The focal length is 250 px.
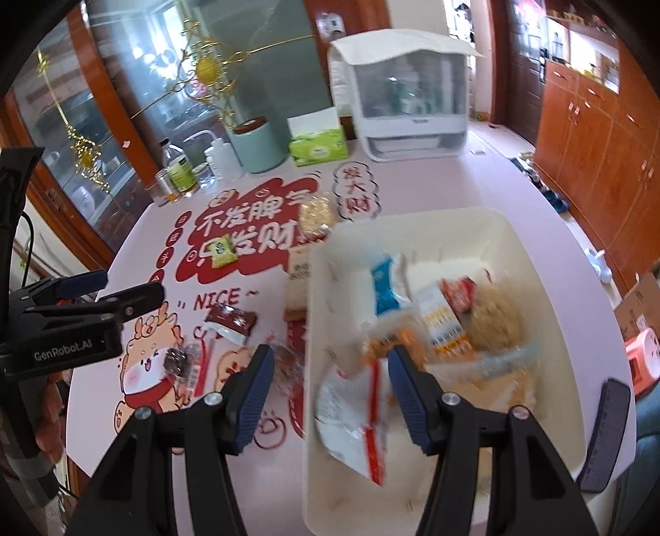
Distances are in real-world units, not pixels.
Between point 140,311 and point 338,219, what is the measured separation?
356 mm

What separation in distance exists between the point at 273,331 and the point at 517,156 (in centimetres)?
256.4

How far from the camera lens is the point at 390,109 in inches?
16.12

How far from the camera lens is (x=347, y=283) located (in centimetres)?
34.2

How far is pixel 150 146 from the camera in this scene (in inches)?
22.56

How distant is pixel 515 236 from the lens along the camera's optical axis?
232mm

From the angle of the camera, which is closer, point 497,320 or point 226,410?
point 226,410

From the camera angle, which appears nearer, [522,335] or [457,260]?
[522,335]

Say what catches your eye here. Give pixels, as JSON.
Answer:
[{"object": "white bin", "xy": [549, 297]}, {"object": "glass panels", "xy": [136, 83]}]

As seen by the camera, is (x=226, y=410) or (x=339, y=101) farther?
(x=339, y=101)

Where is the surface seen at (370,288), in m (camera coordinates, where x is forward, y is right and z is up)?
(0.330, 0.052, -0.007)

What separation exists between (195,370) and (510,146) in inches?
112.83

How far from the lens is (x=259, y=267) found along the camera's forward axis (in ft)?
1.313

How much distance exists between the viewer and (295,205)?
48.0 cm

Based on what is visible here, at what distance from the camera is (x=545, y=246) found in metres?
0.305

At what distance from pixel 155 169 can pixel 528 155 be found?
2.754m

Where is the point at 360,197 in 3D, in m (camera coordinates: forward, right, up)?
(0.453, 0.055, 0.163)

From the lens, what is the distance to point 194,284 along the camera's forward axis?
41.4cm
